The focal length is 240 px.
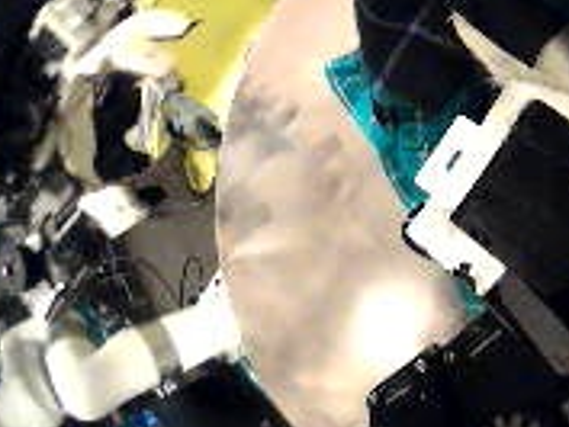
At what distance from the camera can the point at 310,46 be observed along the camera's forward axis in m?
0.22

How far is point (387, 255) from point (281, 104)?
18.4 cm

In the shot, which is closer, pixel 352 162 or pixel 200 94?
pixel 352 162

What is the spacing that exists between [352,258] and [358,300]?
3.9 cm

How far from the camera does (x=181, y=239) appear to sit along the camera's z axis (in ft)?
6.81

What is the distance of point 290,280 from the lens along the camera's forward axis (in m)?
0.26

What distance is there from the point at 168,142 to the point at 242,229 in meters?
1.28

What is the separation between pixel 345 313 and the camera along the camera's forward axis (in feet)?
0.70

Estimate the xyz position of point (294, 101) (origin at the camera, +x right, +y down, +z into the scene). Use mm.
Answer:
(6, -113, 232)

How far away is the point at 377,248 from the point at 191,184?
172.8 cm

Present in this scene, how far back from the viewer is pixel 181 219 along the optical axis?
2045mm

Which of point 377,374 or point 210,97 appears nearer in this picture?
point 377,374

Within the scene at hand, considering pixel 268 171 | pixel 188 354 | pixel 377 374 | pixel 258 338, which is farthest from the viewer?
pixel 188 354

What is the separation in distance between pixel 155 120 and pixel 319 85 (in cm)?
129.6

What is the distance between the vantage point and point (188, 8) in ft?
1.82

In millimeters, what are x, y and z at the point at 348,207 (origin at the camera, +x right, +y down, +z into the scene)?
(54, -5, 201)

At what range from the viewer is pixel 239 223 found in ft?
0.99

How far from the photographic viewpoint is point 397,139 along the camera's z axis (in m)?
0.15

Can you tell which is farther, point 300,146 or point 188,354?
point 188,354

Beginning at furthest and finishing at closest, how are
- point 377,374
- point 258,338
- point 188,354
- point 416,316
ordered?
point 188,354 → point 258,338 → point 377,374 → point 416,316

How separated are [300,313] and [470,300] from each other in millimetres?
168

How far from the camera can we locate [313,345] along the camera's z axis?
24.5 cm

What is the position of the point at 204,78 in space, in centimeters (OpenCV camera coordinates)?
(-29.6, -44.5, 76.6)
